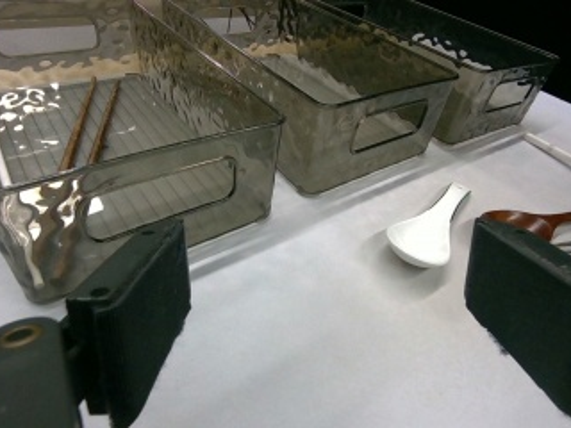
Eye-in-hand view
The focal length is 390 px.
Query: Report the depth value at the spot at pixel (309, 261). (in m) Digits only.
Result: 0.247
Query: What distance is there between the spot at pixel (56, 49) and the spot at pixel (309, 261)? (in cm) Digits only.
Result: 31.4
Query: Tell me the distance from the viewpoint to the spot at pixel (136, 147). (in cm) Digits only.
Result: 31.4
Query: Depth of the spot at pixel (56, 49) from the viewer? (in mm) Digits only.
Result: 362
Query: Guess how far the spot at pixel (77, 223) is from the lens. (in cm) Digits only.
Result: 18.4
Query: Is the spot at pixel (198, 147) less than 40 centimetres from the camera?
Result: yep
